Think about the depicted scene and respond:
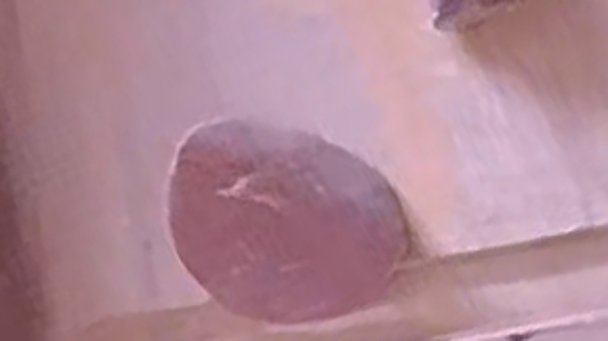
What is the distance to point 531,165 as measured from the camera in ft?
1.567

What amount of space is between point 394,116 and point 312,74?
3.9cm

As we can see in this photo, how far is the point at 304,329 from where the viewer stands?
0.443m

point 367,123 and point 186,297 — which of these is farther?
point 367,123

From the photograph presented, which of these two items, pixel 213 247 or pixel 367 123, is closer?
pixel 213 247

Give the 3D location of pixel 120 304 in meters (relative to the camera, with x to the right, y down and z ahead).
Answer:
(-0.063, 0.046, 0.439)

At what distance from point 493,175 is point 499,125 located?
0.081 ft

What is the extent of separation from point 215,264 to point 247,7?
0.134 m

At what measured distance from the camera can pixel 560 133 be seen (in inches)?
19.23

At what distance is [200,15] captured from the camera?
527 mm

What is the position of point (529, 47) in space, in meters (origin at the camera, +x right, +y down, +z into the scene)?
(0.092, -0.051, 0.510)

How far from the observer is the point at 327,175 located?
0.460 metres

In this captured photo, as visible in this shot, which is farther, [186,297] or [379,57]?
[379,57]

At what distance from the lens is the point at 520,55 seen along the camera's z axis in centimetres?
50.8

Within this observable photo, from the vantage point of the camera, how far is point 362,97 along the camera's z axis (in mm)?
502

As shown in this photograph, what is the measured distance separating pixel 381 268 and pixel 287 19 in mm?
129

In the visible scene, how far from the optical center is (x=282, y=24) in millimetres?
526

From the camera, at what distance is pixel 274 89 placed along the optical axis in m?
0.506

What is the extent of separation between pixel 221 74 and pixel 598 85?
153 mm

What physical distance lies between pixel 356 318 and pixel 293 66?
11.8 centimetres

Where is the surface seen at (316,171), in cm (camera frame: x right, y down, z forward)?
(0.5, 0.0, 46.0)
